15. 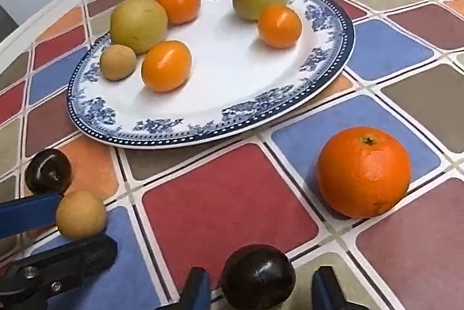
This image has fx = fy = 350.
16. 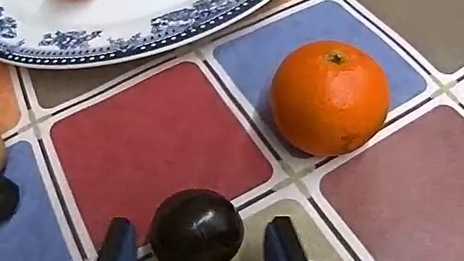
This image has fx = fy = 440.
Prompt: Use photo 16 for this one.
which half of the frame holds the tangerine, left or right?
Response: right

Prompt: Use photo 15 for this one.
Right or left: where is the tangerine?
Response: right

